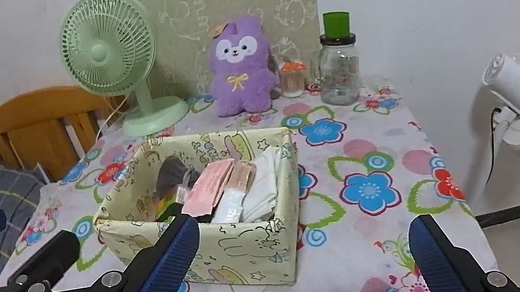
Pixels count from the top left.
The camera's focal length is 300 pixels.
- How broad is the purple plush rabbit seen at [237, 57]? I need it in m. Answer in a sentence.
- In reality, the purple plush rabbit seen at [237, 57] is 0.124m wide.
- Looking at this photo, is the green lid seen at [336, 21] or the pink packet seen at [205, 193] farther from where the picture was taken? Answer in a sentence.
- Measured from the camera, the farther of the green lid seen at [336, 21] and the pink packet seen at [205, 193] is the green lid.
